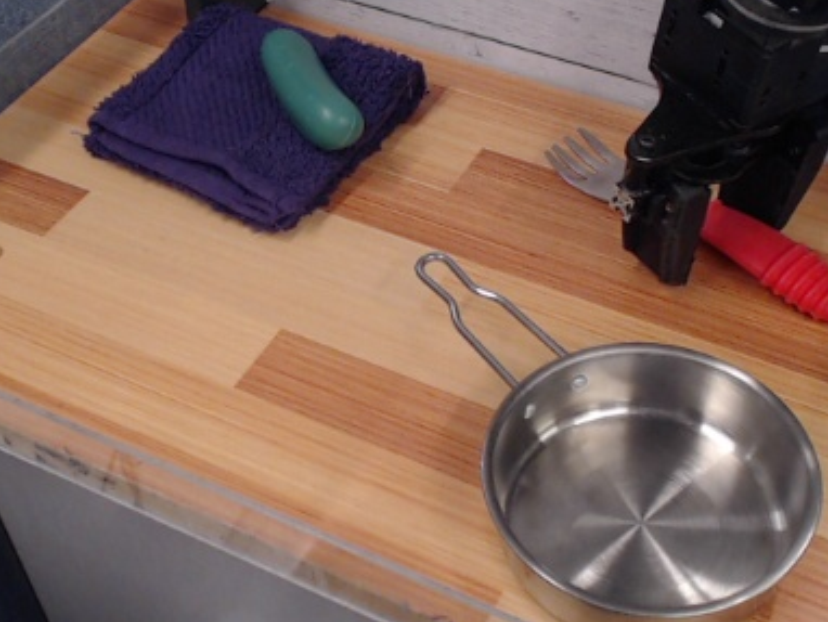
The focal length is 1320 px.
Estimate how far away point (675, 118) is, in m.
0.432
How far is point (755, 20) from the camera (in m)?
0.400
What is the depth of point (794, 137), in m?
0.466
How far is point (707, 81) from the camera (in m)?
0.434
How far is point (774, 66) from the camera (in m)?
0.413
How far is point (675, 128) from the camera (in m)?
0.428
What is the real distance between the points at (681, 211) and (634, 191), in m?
0.017
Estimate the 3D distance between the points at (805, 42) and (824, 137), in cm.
5.6
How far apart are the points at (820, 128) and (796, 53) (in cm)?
5.2
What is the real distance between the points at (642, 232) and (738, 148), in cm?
4.4
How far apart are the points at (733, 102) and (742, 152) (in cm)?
2.9
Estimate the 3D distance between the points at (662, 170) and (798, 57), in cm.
5.5
